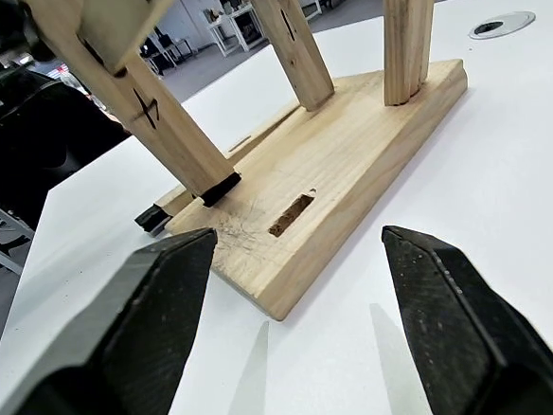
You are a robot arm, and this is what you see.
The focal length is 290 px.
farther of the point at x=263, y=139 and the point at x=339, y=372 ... The point at x=263, y=139
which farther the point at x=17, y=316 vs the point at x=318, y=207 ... The point at x=17, y=316
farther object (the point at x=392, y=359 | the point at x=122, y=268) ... The point at x=392, y=359
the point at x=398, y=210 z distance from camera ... 17.3 centimetres
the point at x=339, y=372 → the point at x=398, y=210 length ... 9.9 centimetres
